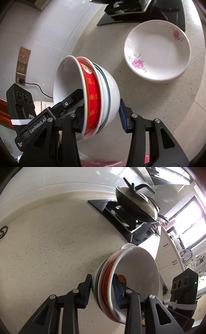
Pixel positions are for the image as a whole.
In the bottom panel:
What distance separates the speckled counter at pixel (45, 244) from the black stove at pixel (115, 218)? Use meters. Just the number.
0.334
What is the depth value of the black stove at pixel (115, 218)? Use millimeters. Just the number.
366
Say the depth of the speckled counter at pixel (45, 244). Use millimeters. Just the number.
184
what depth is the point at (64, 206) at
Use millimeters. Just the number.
276
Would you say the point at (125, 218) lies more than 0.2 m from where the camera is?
Yes
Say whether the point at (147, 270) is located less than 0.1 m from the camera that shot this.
No
